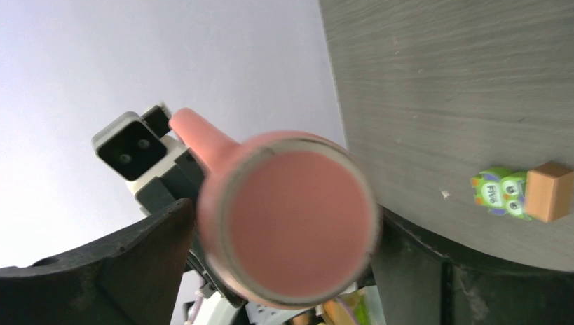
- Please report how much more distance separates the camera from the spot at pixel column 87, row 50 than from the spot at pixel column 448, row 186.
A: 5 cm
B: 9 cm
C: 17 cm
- C
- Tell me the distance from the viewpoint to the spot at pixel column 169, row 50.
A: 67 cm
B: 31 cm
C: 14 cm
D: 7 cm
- A
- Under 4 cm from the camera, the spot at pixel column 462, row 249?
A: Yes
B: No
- B
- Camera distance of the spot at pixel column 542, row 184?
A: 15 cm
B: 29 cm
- B
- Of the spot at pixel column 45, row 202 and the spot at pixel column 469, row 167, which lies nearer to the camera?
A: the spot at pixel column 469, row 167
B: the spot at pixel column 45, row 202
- A
